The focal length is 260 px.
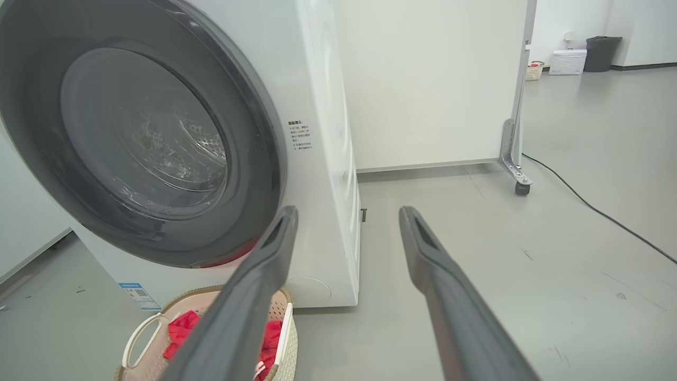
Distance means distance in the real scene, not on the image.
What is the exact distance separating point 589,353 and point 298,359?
56.1 centimetres

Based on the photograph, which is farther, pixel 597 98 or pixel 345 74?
pixel 597 98

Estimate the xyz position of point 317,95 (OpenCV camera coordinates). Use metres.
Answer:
(-0.030, -0.156, 0.357)

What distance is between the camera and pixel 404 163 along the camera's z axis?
1.033 m

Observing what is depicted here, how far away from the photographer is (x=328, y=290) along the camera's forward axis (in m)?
0.571

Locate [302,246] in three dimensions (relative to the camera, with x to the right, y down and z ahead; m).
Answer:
(-0.071, 0.072, 0.500)

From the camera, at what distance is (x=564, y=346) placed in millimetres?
476

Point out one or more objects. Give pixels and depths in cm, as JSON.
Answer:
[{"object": "dark bin", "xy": [600, 52], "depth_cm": 204.6}]

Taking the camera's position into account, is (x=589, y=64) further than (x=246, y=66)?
Yes

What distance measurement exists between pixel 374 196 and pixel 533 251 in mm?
543

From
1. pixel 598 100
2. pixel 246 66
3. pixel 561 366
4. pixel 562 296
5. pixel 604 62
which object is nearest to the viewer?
pixel 246 66

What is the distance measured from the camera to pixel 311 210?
0.453 metres

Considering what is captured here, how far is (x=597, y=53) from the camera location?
2064 mm

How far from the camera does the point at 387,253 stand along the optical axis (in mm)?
765

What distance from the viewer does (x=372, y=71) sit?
0.848 metres

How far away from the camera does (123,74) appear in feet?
1.227

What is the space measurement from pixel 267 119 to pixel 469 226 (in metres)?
0.712

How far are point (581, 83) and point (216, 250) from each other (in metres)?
2.840
